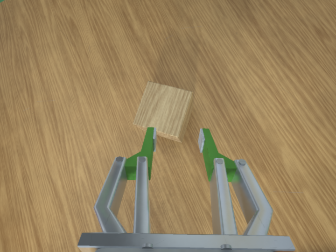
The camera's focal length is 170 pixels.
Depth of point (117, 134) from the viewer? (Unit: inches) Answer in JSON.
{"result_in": 10.1}
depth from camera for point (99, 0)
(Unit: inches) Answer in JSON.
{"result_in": 12.2}
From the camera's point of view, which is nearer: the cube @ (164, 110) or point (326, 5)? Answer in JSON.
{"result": "cube @ (164, 110)"}
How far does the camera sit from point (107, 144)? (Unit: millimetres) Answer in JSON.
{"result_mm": 255}
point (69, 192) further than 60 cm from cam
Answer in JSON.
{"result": false}
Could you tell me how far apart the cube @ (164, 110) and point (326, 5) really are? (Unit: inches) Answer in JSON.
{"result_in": 10.9}
